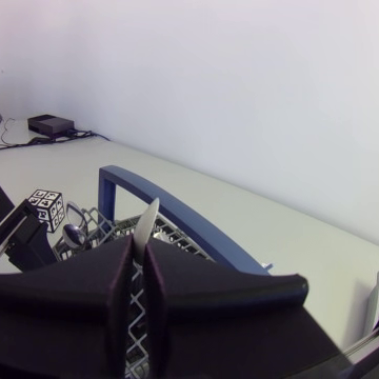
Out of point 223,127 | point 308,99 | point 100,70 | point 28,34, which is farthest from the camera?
point 28,34

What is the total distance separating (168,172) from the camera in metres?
0.72

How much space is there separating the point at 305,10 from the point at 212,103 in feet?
1.27

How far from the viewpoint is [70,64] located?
85.3cm

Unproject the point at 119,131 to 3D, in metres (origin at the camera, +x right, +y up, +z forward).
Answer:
(-0.260, 0.221, 0.855)

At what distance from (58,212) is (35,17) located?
1.20 metres

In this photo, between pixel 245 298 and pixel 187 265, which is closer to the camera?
pixel 245 298

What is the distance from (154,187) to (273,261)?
1.157 feet

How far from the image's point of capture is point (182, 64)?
0.64 m

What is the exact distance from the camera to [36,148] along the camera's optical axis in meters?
0.74

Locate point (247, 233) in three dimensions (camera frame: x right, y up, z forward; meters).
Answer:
(0.131, -0.096, 0.515)

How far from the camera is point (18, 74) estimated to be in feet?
3.58

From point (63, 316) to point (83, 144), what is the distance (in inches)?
35.01

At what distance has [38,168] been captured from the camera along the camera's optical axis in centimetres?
61.3

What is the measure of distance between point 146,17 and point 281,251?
0.77 m

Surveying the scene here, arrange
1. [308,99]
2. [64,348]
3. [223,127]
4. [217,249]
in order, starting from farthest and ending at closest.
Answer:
1. [223,127]
2. [308,99]
3. [217,249]
4. [64,348]

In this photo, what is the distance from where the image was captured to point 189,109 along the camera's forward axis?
0.69m

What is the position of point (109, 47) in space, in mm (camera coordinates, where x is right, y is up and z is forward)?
(-274, 526, 730)

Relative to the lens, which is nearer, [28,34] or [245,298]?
[245,298]

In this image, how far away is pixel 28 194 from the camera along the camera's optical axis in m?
0.50

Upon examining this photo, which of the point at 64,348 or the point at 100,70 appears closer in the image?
the point at 64,348

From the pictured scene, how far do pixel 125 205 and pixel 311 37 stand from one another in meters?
0.62

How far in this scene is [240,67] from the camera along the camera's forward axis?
57.5 centimetres
